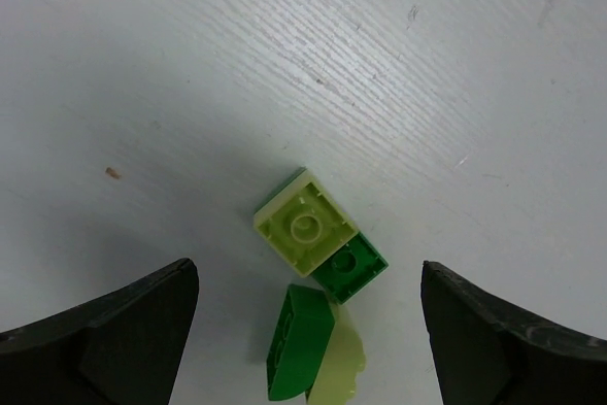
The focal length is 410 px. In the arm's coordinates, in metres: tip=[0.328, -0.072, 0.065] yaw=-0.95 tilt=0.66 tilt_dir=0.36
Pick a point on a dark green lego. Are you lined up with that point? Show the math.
Dark green lego: pixel (305, 324)
Going straight down, the gripper lands at: (298, 249)
Gap right in the image ≈ 0.003 m
Gap up in the image ≈ -0.034 m
Image right, in the arm's axes = (cos(yaw), sin(yaw)) = (cos(-0.95), sin(-0.95)) = (0.582, -0.813)
Image up, in the arm's axes = (-sin(yaw), cos(yaw)) = (0.813, 0.582)
Move = gap right × image right + gap up × image up = 0.003 × (0.582, -0.813) + (-0.034) × (0.813, 0.582) = (-0.026, -0.022) m
New position = tip + move = (0.328, -0.072) + (-0.026, -0.022) = (0.302, -0.094) m
Distance to move = √((-0.026)² + (-0.022)²) = 0.034 m
Lined up (within 0.02 m)? 0.034 ≥ 0.02, so no
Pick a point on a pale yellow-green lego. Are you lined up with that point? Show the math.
Pale yellow-green lego: pixel (344, 360)
Going straight down, the gripper lands at: (298, 249)
Gap right in the image ≈ 0.021 m
Gap up in the image ≈ -0.056 m
Image right, in the arm's axes = (cos(yaw), sin(yaw)) = (cos(-0.95), sin(-0.95)) = (0.582, -0.813)
Image up, in the arm's axes = (-sin(yaw), cos(yaw)) = (0.813, 0.582)
Move = gap right × image right + gap up × image up = 0.021 × (0.582, -0.813) + (-0.056) × (0.813, 0.582) = (-0.033, -0.050) m
New position = tip + move = (0.328, -0.072) + (-0.033, -0.050) = (0.295, -0.122) m
Distance to move = √((-0.033)² + (-0.050)²) = 0.060 m
Lined up (within 0.02 m)? 0.060 ≥ 0.02, so no
